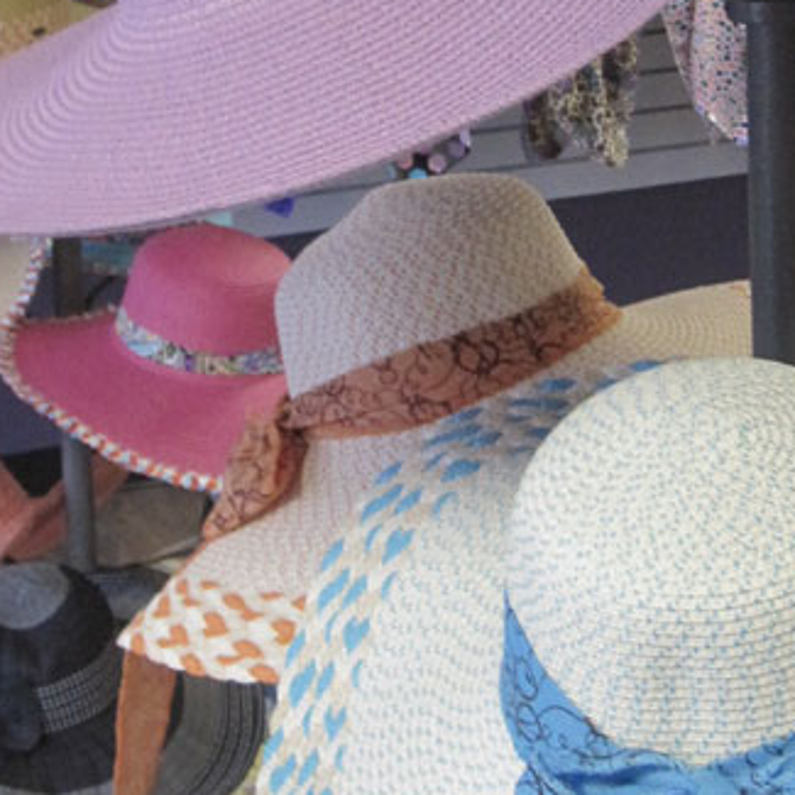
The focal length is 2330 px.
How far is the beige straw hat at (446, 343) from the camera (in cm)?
136.7
